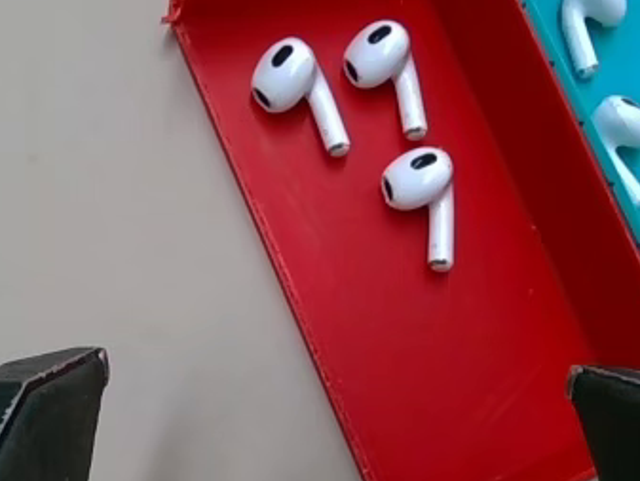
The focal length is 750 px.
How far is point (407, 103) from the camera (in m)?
0.196
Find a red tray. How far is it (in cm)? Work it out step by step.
Pixel: (443, 367)
Edge pixels: (272, 256), (576, 126)
Apparent size = sqrt((576 - 272)^2 + (256 - 126)^2) = 331 px
True size: about 7.9 cm
Depth = focal length * true size / apparent size = 750 * 7.9 / 331 = 17.9 cm
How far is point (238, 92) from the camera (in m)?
0.193
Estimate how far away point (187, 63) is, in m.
0.194
